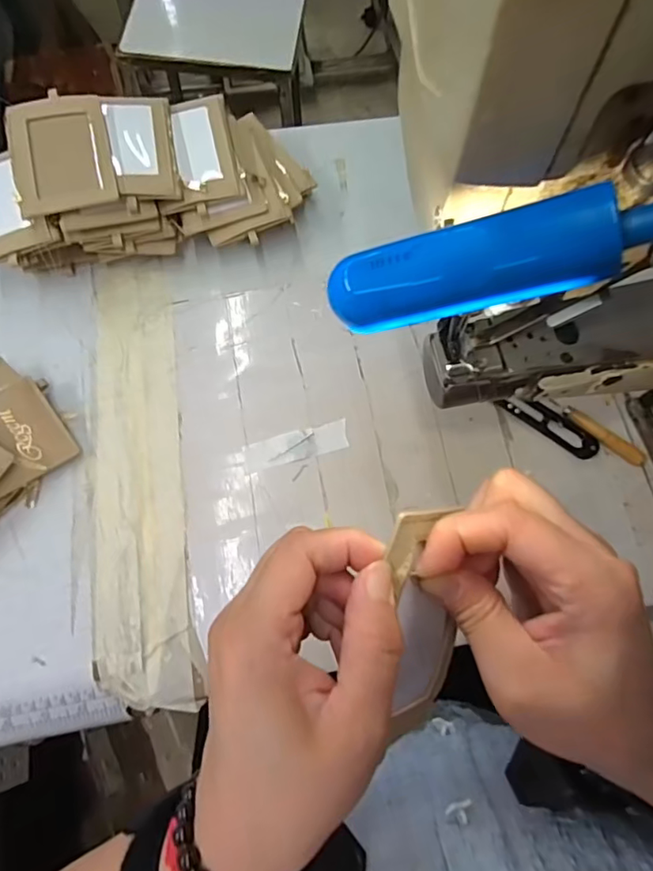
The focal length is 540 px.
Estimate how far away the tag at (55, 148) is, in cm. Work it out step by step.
Endpoints: (50, 94), (71, 210)
True span: about 9.5 cm
Span in pixels = sqrt((71 - 50)^2 + (210 - 94)^2) = 118 px
Depth = focal length * true span / span in pixels = 540 * 9.5 / 118 = 43.5 cm
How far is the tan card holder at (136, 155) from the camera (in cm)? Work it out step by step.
Endpoints: (133, 98), (147, 199)
True span: about 8.6 cm
Span in pixels = sqrt((147 - 133)^2 + (199 - 98)^2) = 102 px
Depth = focal length * true span / span in pixels = 540 * 8.6 / 102 = 45.5 cm
